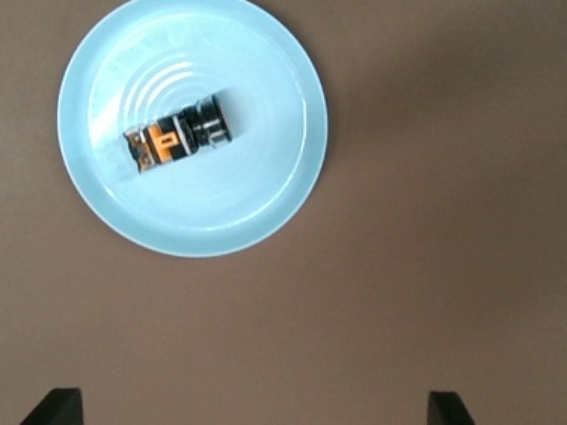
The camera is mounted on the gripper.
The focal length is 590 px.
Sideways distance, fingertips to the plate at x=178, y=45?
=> 68 millimetres left.
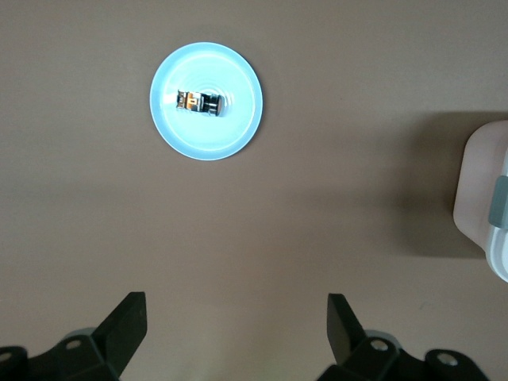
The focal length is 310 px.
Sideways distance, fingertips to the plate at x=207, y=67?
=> 69 millimetres left.
